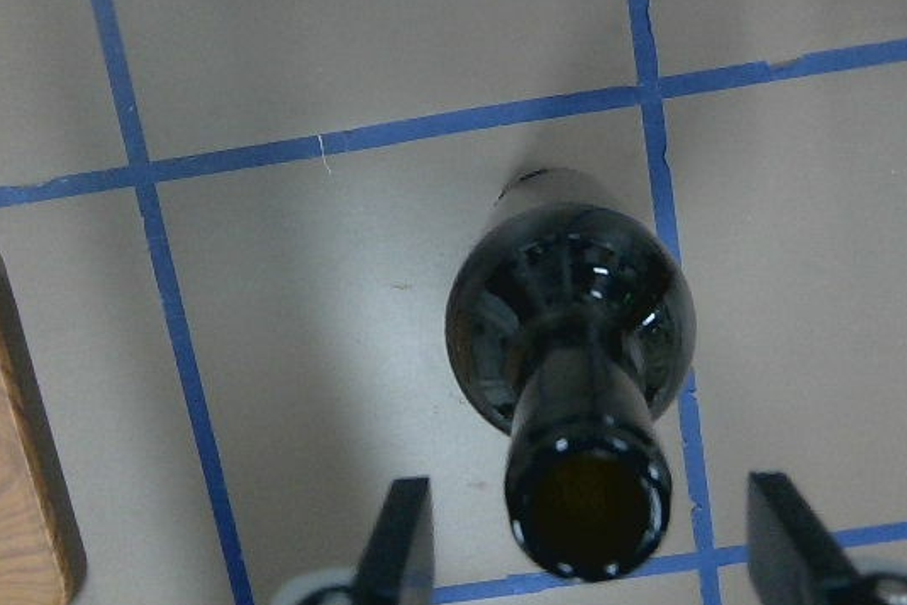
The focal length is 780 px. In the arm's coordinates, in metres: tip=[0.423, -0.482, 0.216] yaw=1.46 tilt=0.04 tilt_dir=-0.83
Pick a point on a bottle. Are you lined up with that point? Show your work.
Bottle: at (568, 309)
Spot straight below the gripper: (588, 512)
Error right in the image ≈ -0.004 m
Error up in the image ≈ 0.033 m
Image right, in the arm's axes = (cos(yaw), sin(yaw)) = (cos(1.46), sin(1.46)) = (0.111, 0.994)
Image up, in the arm's axes = (-sin(yaw), cos(yaw)) = (-0.994, 0.111)
Move = error right × image right + error up × image up = -0.004 × (0.111, 0.994) + 0.033 × (-0.994, 0.111) = (-0.033, 0.000) m
Goal = tip + move = (0.423, -0.482) + (-0.033, 0.000) = (0.390, -0.482) m
Distance to move = √((-0.033)² + 0.000²) = 0.033 m
Lined up (within 0.02 m)? 0.033 ≥ 0.02, so no
